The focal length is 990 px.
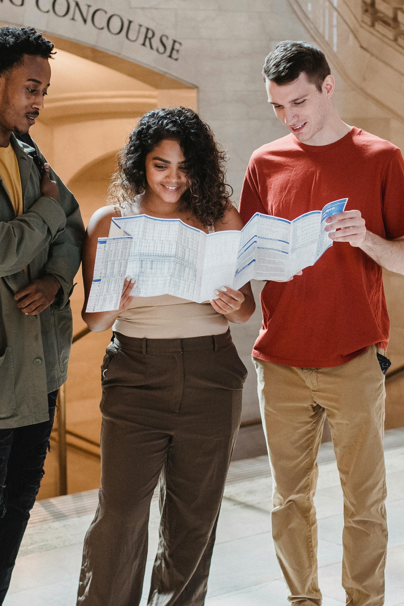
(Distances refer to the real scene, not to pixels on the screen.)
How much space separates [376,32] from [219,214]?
5996 mm

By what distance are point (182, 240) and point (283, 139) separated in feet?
2.42

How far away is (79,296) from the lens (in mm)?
10788

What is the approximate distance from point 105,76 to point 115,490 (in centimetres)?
643

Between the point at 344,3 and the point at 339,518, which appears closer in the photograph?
the point at 339,518

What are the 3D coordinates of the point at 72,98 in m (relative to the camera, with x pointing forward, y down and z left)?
(9.66, -2.02, 1.28)

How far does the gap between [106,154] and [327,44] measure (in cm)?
294

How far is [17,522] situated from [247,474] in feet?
8.73

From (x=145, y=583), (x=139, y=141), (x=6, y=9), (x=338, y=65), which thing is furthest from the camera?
(x=338, y=65)

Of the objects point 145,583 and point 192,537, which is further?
point 145,583

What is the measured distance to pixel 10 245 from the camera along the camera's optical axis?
9.25ft

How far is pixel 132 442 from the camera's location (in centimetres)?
298

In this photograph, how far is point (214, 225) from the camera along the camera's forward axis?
3024 mm

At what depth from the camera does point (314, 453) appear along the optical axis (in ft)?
10.8

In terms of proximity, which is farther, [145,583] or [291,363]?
[145,583]

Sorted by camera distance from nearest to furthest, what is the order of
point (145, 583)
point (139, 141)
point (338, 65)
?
point (139, 141), point (145, 583), point (338, 65)

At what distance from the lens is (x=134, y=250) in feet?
9.17

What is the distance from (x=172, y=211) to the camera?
9.98 feet

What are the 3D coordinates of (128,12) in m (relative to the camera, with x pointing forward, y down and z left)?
(6.85, -2.05, 0.52)

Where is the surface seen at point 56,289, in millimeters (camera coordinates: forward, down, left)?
(3001, -41, 441)

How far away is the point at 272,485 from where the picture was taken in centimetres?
502

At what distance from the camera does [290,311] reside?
3153mm

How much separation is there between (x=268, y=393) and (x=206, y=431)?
1.08ft
